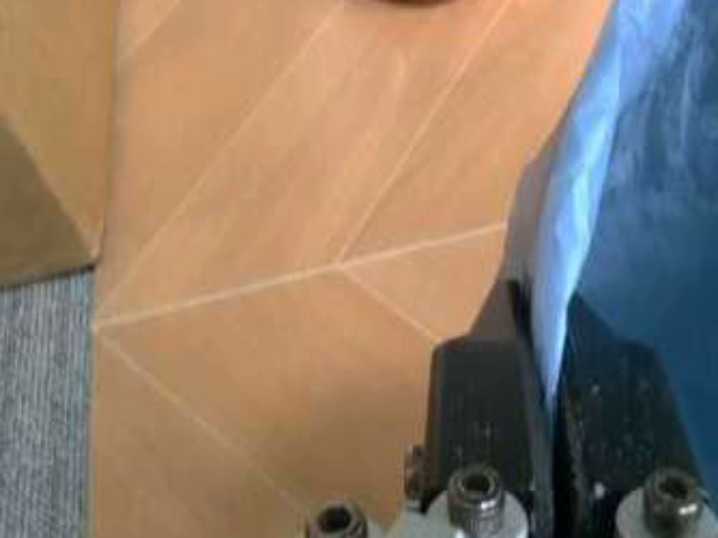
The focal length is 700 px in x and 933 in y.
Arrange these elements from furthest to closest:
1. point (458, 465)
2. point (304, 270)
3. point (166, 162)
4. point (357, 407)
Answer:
point (166, 162) > point (304, 270) > point (357, 407) > point (458, 465)

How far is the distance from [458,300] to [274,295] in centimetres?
15.0

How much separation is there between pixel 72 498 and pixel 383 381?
0.762 feet

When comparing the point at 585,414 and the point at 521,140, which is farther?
the point at 521,140

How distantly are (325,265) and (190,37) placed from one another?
24.2 centimetres

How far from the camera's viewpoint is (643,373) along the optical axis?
104 millimetres

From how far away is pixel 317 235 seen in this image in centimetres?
60.3

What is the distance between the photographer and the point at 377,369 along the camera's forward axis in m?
0.547

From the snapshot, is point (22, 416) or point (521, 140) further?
point (521, 140)

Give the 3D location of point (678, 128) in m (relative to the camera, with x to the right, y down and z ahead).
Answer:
(0.085, -0.029, 0.177)

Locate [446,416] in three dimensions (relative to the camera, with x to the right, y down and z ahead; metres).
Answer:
(0.013, 0.016, 0.099)

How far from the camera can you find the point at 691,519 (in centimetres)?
7.8

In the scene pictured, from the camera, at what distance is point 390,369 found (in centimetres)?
54.6

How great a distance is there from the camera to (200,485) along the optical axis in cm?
52.5

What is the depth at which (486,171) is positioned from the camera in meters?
0.615

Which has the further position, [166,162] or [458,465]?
[166,162]

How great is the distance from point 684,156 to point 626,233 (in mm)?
24

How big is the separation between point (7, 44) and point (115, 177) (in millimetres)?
151

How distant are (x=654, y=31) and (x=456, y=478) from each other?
8.3cm

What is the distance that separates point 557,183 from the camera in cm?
11.5

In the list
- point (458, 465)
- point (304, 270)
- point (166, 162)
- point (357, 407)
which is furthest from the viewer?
point (166, 162)

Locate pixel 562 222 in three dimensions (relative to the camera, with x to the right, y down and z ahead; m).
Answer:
(0.033, -0.006, 0.111)

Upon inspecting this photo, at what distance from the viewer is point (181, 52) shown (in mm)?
704
